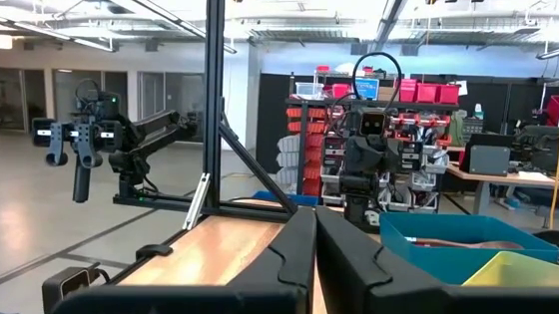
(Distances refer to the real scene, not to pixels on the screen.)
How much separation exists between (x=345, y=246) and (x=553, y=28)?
18.157 feet

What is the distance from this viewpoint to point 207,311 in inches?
1.36

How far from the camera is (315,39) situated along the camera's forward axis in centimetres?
488.6

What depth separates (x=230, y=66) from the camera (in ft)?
16.422

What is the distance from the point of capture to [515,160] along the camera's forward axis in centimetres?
231.0

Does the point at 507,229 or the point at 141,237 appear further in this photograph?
the point at 141,237

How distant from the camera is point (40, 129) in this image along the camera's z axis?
656 millimetres

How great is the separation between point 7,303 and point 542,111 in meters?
5.423

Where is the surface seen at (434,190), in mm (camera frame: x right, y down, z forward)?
(1082, 237, 2230)

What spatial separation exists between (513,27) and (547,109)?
113.4cm

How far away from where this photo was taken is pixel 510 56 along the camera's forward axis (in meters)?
4.354

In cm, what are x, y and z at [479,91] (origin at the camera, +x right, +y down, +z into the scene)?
(255.3, -84.0, 409.0)

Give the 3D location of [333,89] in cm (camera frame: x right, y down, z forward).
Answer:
(42.9, -53.5, 255.7)

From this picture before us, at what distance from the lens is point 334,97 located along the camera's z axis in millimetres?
2541

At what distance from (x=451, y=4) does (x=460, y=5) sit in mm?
109

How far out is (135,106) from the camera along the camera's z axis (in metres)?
5.050

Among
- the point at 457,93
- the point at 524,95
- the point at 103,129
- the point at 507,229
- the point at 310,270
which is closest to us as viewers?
the point at 310,270

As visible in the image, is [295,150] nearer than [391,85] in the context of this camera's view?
No

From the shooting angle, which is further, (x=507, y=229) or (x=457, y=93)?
(x=457, y=93)

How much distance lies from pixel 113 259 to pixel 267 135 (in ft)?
8.356

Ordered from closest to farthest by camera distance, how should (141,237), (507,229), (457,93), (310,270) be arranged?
(310,270) < (507,229) < (457,93) < (141,237)

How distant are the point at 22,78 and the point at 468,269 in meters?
6.433

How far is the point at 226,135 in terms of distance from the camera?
30.82 inches
